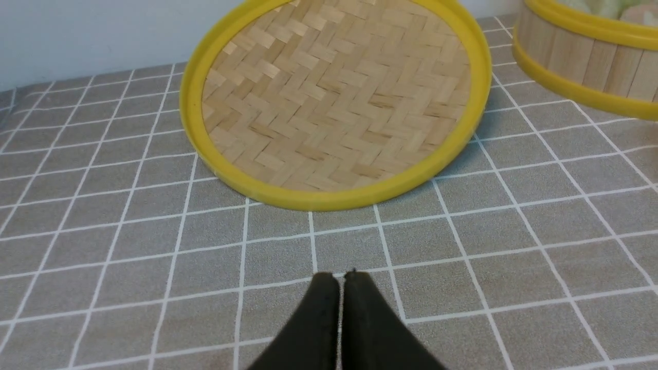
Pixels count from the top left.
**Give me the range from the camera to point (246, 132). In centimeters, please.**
38.8cm

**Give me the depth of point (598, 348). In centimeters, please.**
24.2cm

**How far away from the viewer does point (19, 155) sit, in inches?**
17.1in

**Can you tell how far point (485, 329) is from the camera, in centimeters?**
25.6cm

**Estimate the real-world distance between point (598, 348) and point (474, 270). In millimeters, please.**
75mm

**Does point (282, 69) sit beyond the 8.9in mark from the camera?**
yes

